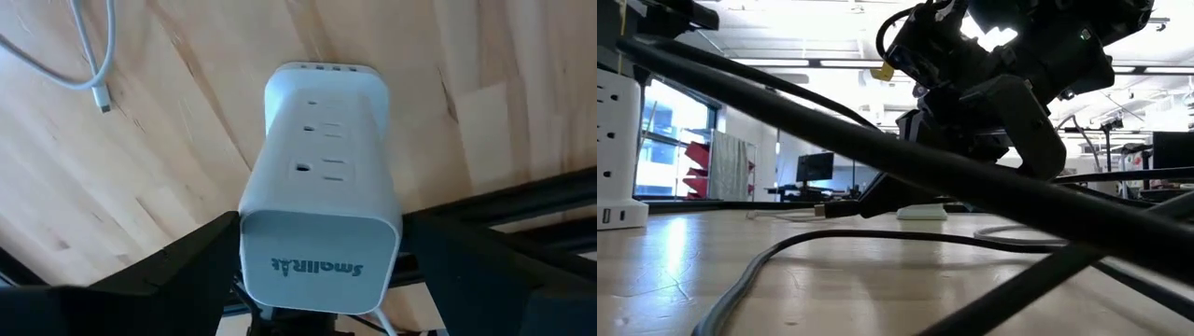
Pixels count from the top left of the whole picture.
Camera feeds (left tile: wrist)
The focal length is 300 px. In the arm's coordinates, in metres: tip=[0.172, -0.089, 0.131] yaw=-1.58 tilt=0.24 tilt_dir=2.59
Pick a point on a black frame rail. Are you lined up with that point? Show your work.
Black frame rail: pixel (522, 200)
Going straight down, the gripper lands at: (328, 223)
Error right in the image: about 0.168 m
Error up in the image: about -0.088 m (measured parallel to the ground, though from here the point appears above the landing spot)
Image right, in the arm's axes = (cos(yaw), sin(yaw)) = (cos(-1.58), sin(-1.58)) = (-0.009, -1.000)
Image up, in the arm's axes = (-sin(yaw), cos(yaw)) = (1.000, -0.009)
Move = error right * image right + error up * image up = 0.168 * (-0.009, -1.000) + (-0.088) * (1.000, -0.009) = (-0.090, -0.167) m
Goal = tip + move = (0.172, -0.089) + (-0.090, -0.167) = (0.082, -0.256) m
Length of the move = sqrt((-0.090)^2 + (-0.167)^2) = 0.190 m
Lined up (within 0.02 m)? 0.190 >= 0.02, so no
